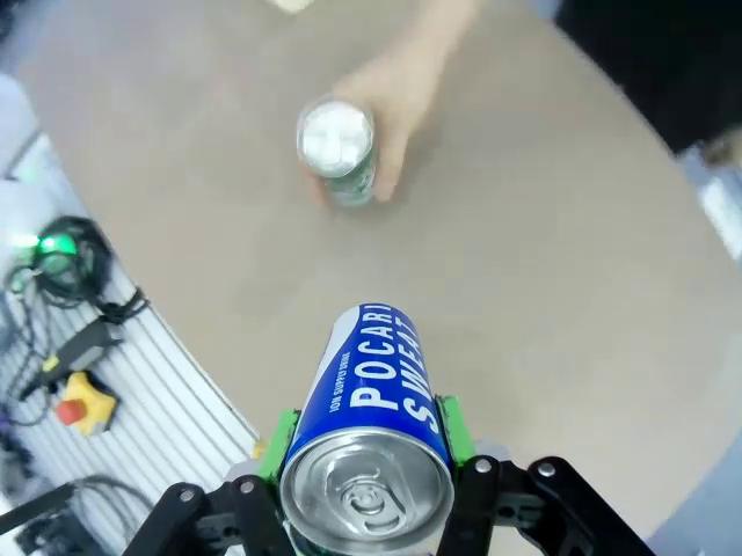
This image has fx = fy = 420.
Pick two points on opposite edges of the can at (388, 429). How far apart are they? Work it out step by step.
Actual size ≈ 4.6 cm
Endpoints: (296, 429), (442, 429)
Size in the image = 442 - 296 = 146 px
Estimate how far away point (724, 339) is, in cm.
34.8
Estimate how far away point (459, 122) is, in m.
0.412
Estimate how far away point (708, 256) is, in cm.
35.4
